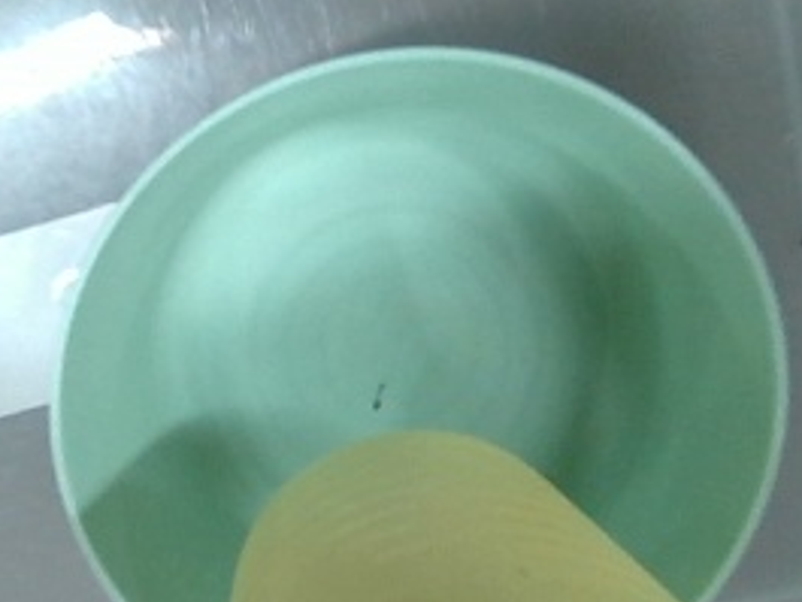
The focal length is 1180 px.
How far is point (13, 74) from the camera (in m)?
0.222
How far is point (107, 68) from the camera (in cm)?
22.2
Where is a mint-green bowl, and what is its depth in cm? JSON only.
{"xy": [413, 237], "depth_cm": 22.8}
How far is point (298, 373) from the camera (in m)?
0.236
